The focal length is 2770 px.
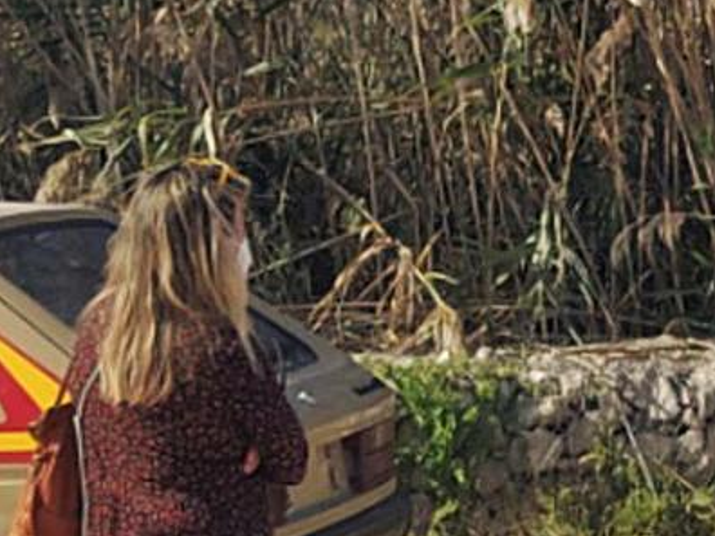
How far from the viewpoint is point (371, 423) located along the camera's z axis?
288 inches

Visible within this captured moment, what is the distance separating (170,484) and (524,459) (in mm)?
4205

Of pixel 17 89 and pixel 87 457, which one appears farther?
pixel 17 89

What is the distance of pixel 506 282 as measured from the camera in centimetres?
1018

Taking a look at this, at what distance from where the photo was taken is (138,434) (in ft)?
16.7

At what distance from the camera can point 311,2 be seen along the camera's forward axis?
1057cm

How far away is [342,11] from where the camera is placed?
10510mm

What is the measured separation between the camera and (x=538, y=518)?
9.13 meters

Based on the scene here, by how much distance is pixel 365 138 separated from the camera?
1024 centimetres

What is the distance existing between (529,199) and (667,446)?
4.70 feet

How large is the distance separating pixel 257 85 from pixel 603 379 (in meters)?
2.12

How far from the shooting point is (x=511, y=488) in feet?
30.1

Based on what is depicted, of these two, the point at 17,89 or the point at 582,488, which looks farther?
the point at 17,89

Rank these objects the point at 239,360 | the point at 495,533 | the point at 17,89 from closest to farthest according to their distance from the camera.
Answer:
the point at 239,360
the point at 495,533
the point at 17,89

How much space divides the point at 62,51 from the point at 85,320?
5717mm

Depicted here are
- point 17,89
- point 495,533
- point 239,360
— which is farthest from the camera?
point 17,89

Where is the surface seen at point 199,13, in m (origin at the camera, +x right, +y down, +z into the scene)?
(-0.60, -0.97, 10.60)

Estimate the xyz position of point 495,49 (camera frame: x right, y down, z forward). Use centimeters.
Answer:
(51, -81, 1022)

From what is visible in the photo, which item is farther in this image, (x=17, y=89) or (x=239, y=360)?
(x=17, y=89)

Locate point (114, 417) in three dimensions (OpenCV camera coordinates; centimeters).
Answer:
(-45, 27, 512)

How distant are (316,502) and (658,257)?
349 cm

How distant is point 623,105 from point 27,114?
2398 mm

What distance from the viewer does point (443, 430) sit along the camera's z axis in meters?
9.06
